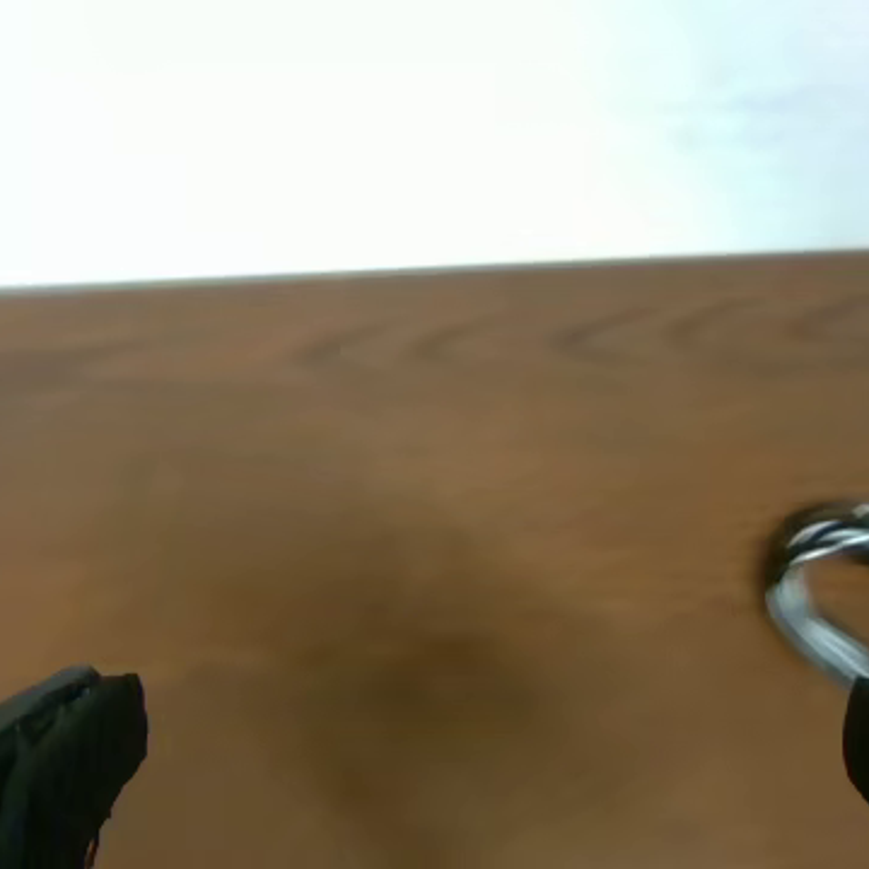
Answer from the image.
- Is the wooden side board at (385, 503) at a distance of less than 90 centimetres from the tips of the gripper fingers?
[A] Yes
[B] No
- A
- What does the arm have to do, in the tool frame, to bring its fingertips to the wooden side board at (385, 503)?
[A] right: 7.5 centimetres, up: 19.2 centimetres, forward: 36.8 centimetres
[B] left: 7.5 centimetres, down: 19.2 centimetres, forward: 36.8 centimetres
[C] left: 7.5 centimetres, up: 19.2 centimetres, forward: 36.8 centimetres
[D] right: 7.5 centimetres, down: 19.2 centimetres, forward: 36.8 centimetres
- B
